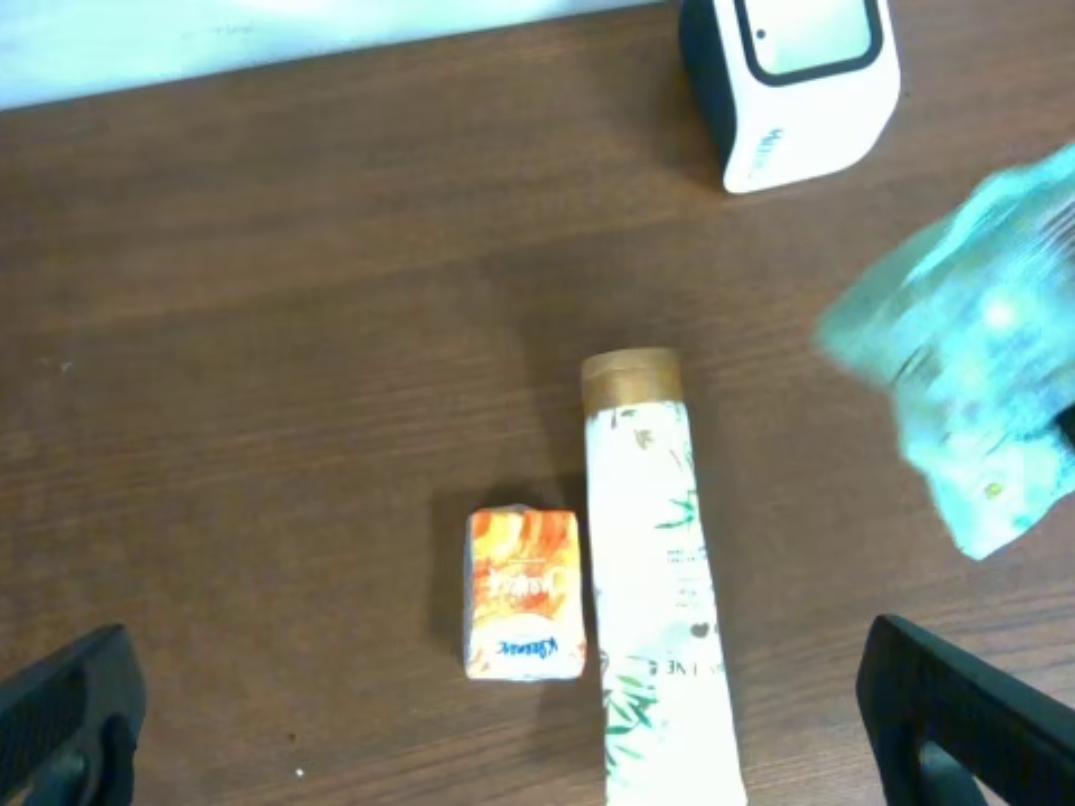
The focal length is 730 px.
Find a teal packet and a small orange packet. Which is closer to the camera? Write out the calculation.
Teal packet: at (999, 316), depth ≈ 19.3 cm
Small orange packet: at (527, 645), depth ≈ 33.3 cm
Depths: 19.3 < 33.3
Closer to the camera: teal packet
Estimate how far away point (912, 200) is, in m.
0.422
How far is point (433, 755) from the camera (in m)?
0.342
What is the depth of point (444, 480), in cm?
37.6
